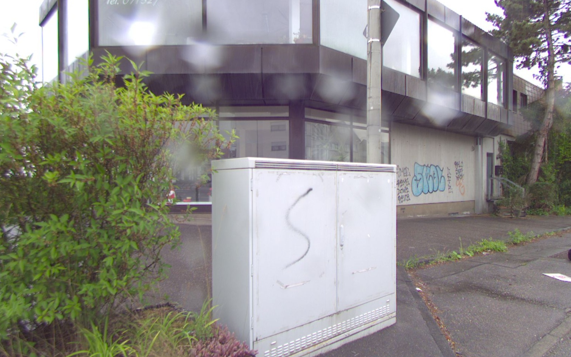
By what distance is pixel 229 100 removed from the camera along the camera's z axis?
1008cm

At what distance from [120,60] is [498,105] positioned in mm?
17274

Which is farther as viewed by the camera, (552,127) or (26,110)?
(552,127)

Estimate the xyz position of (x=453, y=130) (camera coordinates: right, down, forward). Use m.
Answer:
(7.28, -2.02, 16.39)

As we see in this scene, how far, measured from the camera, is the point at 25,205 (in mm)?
1987

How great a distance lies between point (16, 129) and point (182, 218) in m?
1.09

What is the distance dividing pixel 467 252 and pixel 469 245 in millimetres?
800

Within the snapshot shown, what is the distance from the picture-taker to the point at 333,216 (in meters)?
3.07

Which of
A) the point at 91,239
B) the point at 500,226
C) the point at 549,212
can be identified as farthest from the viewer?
the point at 549,212

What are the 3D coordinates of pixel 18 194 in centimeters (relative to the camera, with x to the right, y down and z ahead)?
(-130, 8, 182)

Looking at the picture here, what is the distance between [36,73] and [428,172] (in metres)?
14.8

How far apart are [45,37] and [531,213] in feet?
62.3

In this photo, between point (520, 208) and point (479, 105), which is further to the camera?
point (520, 208)

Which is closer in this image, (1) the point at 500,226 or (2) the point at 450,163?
(1) the point at 500,226

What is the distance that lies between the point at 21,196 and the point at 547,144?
2196 centimetres

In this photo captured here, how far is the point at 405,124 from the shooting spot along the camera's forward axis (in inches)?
551

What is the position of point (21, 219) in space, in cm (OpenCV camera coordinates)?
(-143, 22, 202)

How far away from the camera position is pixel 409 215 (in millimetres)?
14099

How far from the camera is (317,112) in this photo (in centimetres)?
1312

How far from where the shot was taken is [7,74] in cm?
186

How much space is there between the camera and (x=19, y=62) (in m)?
1.90

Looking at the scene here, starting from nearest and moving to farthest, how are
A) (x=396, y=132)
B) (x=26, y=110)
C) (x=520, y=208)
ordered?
(x=26, y=110), (x=396, y=132), (x=520, y=208)

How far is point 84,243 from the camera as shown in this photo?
22.5 feet
